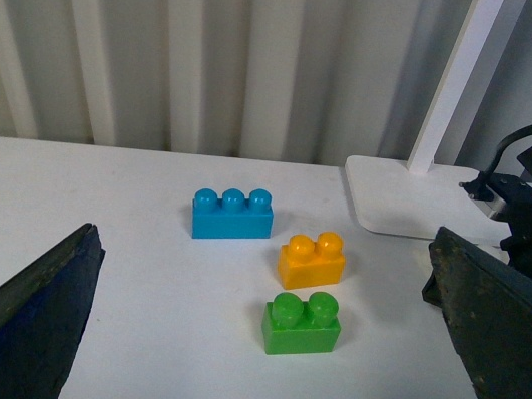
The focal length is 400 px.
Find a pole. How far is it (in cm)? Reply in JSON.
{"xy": [466, 48], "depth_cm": 49.5}
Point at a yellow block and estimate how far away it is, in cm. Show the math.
Pixel: (310, 260)
Edge pixels: (277, 264), (344, 255)
Span in the image = √((344 - 277)² + (264 - 255)²) = 68 px
True span ≈ 7.2 cm
Depth = focal length · true span / span in the image = 400 · 7.2 / 68 = 42.4 cm
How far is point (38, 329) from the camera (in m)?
0.07
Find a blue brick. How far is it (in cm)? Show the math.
Pixel: (231, 213)
Edge pixels: (192, 213), (273, 213)
Span in the image = 273 - 192 = 81 px
True span ≈ 9.6 cm
Depth = focal length · true span / span in the image = 400 · 9.6 / 81 = 47.4 cm
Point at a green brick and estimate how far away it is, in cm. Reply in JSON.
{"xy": [302, 323], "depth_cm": 35.9}
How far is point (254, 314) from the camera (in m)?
0.41
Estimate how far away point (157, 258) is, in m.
0.47
